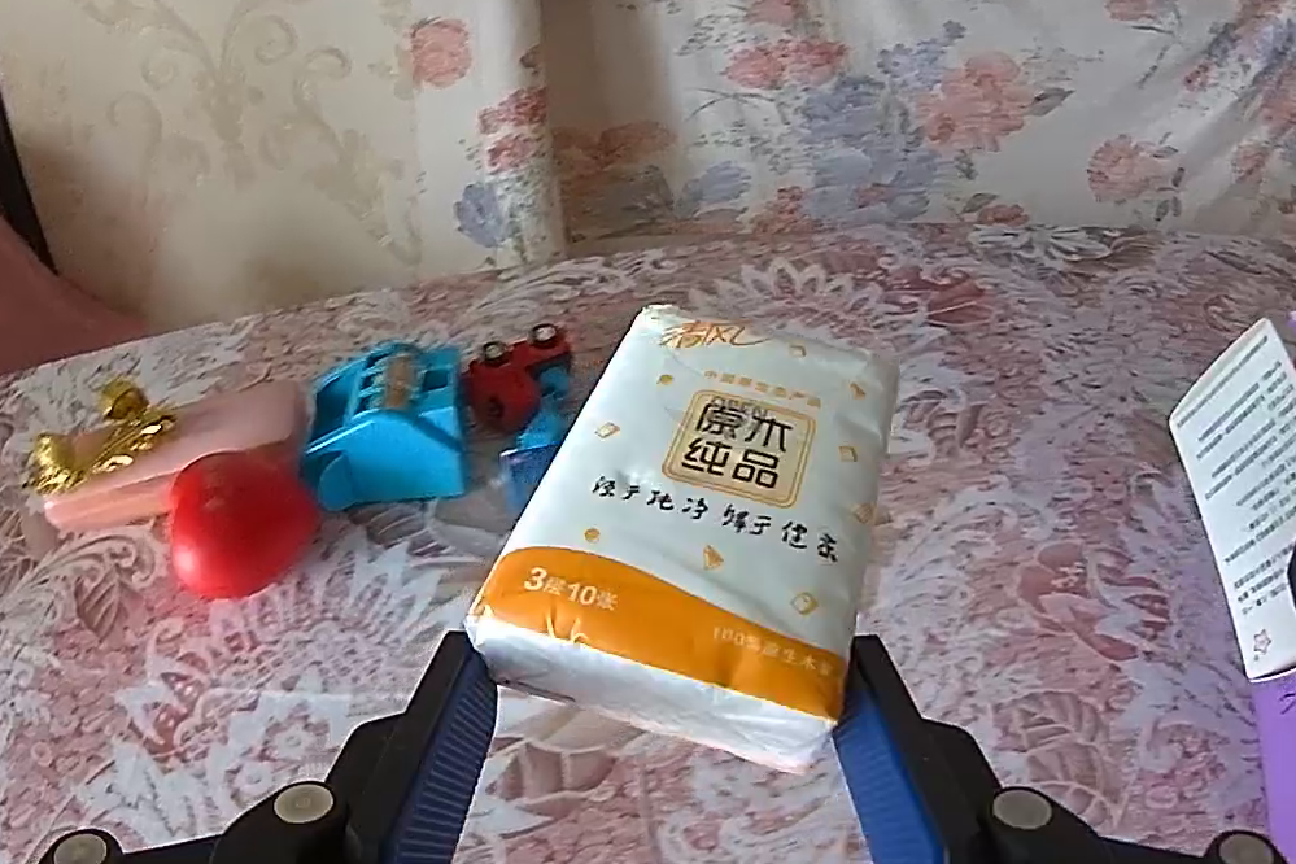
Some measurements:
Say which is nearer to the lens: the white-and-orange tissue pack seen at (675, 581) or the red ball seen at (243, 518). white-and-orange tissue pack
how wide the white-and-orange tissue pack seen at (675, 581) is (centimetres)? 4.8
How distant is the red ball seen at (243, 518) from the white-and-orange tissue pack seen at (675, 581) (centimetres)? 24.4
